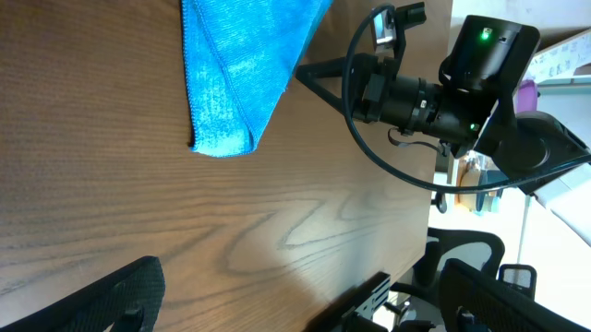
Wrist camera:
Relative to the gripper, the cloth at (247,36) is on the left.
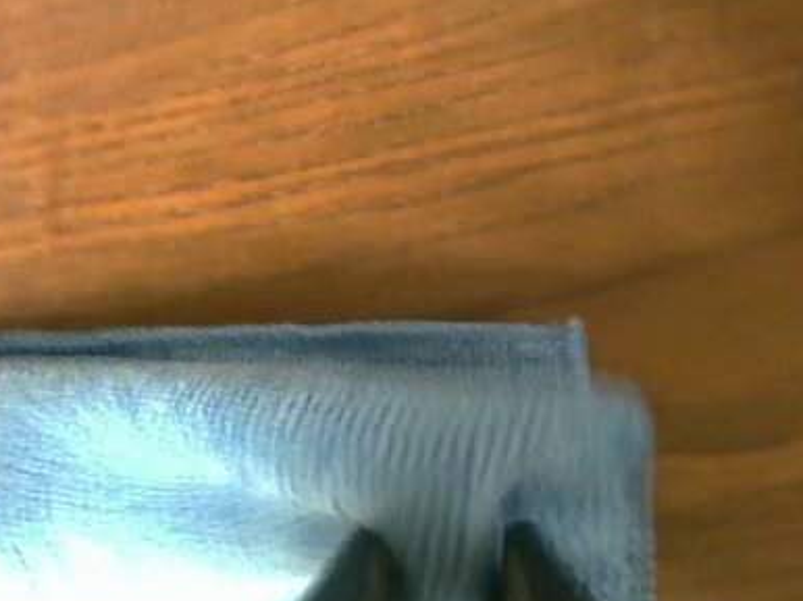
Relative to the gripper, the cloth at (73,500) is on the left.
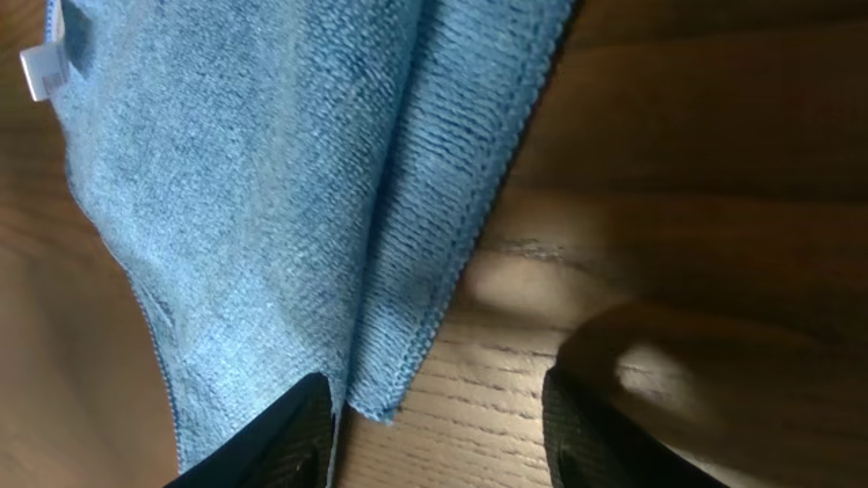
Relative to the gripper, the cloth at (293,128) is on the left.
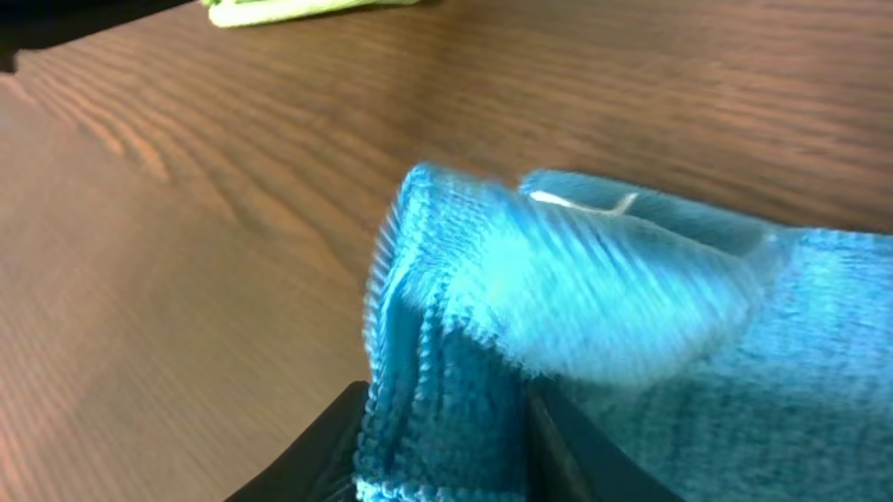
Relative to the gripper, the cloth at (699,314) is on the right.
